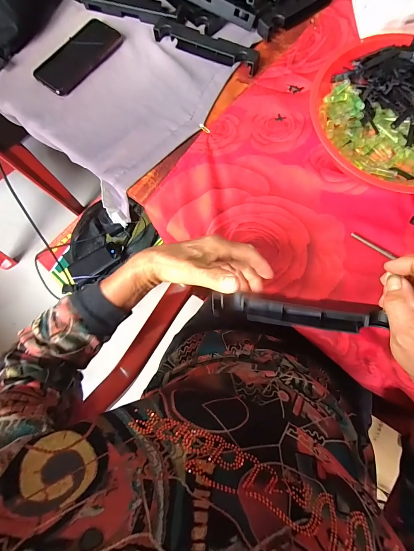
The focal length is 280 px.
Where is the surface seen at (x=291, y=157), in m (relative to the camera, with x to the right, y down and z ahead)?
(0.136, -0.191, 0.453)

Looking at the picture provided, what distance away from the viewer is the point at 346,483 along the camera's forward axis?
23.6 cm

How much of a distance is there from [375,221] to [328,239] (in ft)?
0.261

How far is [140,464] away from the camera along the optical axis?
0.660ft

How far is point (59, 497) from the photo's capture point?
0.174 metres

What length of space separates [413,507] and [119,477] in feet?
0.993

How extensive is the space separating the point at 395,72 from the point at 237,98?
23.0 centimetres

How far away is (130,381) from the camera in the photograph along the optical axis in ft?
1.334

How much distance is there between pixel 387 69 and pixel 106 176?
17.56 inches

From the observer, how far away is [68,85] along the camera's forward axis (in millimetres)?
499

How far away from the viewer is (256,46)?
0.507 meters

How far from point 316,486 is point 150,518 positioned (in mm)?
133

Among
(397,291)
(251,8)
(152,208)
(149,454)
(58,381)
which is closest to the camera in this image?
(149,454)

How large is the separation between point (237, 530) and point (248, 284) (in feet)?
0.743

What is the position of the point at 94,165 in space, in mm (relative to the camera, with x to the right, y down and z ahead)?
(-188, -182, 467)

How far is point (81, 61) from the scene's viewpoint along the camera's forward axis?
0.506m

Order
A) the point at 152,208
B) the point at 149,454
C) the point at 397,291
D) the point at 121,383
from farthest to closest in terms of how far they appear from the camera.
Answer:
the point at 152,208
the point at 121,383
the point at 397,291
the point at 149,454

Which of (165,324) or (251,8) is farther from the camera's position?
(251,8)

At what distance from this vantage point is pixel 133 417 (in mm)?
230

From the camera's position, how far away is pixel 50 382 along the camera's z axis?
0.286 m

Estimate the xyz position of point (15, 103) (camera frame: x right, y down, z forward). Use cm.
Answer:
(-34.1, -30.7, 50.0)

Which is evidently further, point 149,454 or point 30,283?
point 30,283

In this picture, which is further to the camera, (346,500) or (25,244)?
(25,244)
